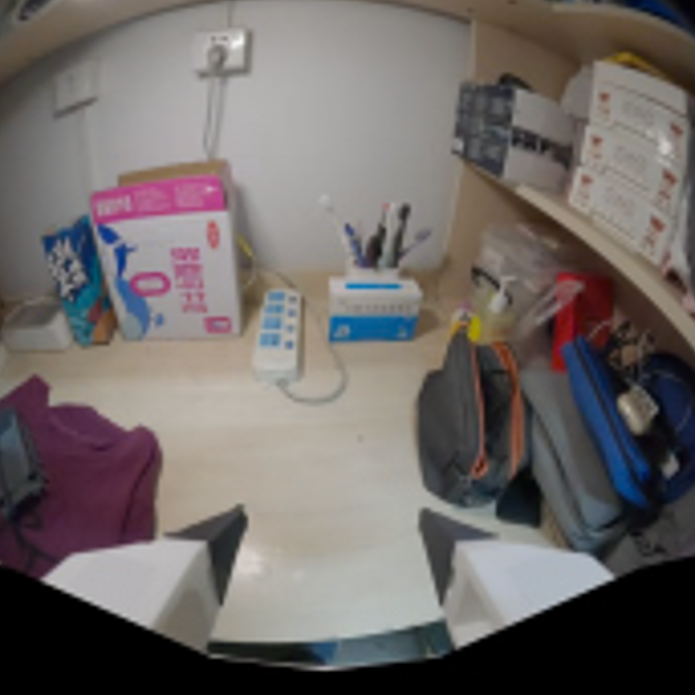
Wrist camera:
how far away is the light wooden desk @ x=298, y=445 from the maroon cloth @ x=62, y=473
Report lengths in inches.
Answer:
I get 13.1 inches.
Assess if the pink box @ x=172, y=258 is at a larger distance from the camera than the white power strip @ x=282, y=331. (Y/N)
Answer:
N
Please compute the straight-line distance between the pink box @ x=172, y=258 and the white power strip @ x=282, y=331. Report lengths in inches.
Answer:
Around 8.2 inches, point to point.
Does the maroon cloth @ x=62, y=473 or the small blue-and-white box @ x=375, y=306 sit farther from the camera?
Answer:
That's the small blue-and-white box.
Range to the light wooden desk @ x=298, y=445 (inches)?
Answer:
17.2 inches or so.
